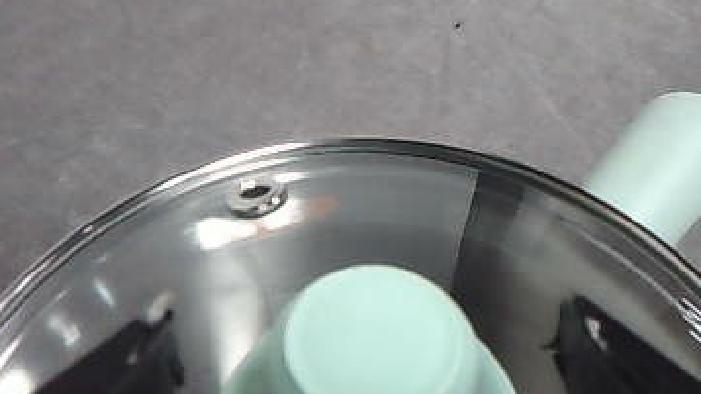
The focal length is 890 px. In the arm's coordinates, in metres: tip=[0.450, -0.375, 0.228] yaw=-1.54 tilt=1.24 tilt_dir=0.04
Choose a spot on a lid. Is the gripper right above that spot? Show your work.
Lid: pixel (228, 238)
Where the gripper would land: (379, 350)
Gap right in the image ≈ -0.036 m
Gap up in the image ≈ 0.064 m
Image right, in the arm's axes = (cos(yaw), sin(yaw)) = (cos(-1.54), sin(-1.54)) = (0.031, -1.000)
Image up, in the arm's axes = (-sin(yaw), cos(yaw)) = (1.000, 0.031)
Move = gap right × image right + gap up × image up = -0.036 × (0.031, -1.000) + 0.064 × (1.000, 0.031) = (0.063, 0.038) m
Goal = tip + move = (0.450, -0.375) + (0.063, 0.038) = (0.513, -0.337) m
Distance to move = √(0.063² + 0.038²) = 0.074 m
Lined up (within 0.02 m)? 0.074 ≥ 0.02, so no
